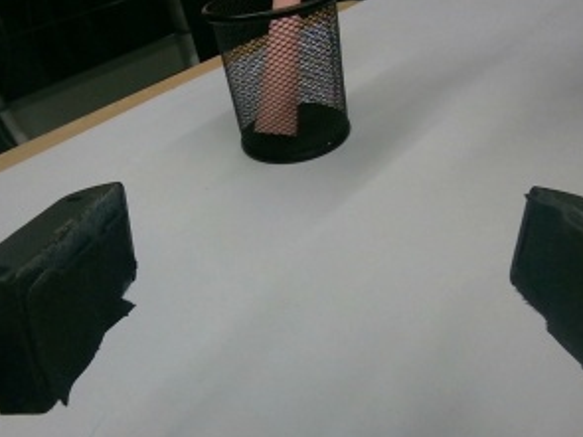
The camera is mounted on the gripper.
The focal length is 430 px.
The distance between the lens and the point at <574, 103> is 30.3 centimeters.
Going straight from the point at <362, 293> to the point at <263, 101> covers 14.5 centimeters.
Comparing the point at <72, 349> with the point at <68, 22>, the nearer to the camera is the point at <72, 349>.
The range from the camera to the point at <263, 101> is 27.8 centimeters.
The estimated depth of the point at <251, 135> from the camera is 30.1 centimeters.
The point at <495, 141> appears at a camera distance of 28.1 centimeters.
